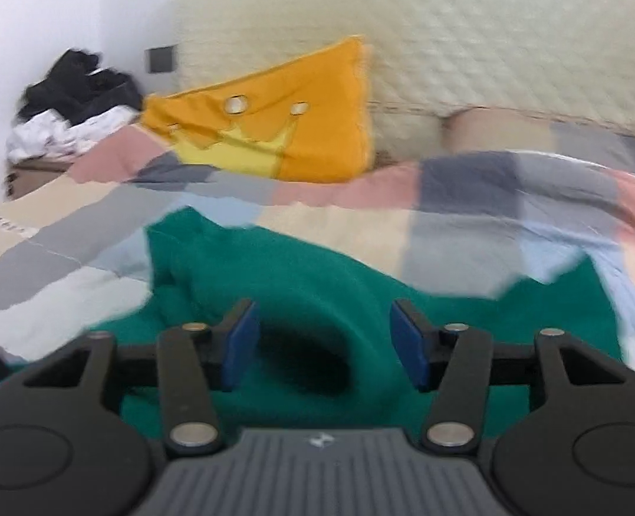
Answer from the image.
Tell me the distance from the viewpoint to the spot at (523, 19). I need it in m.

0.805 m

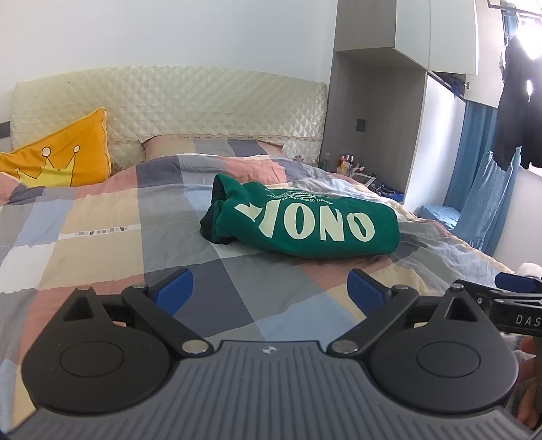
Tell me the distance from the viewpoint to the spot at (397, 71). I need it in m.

1.311 m

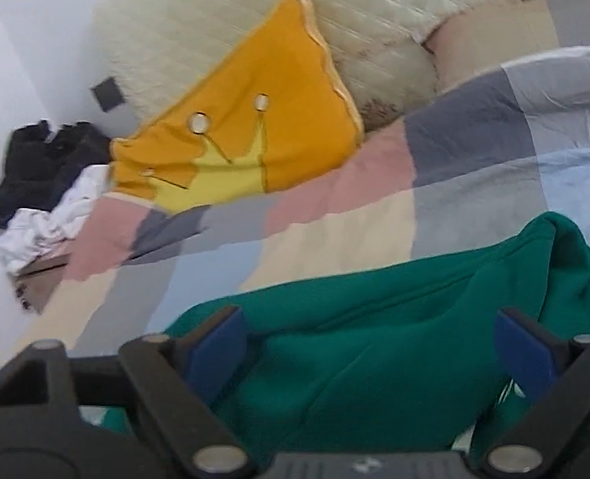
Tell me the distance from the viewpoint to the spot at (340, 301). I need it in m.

0.408 m

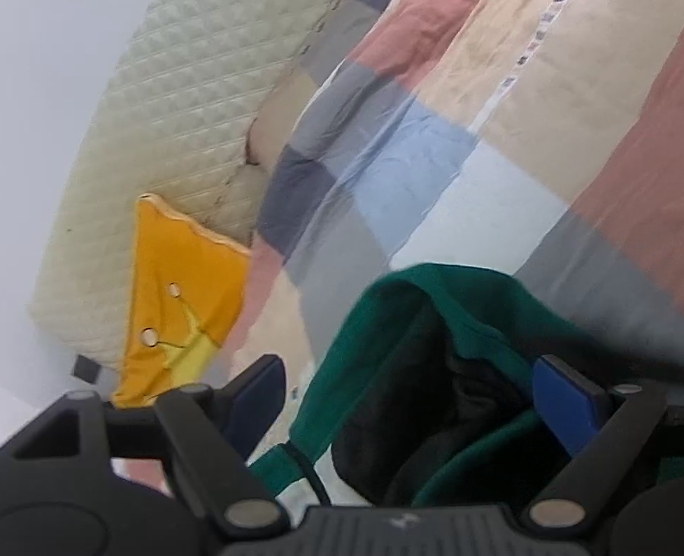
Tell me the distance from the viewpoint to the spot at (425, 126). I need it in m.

0.643 m

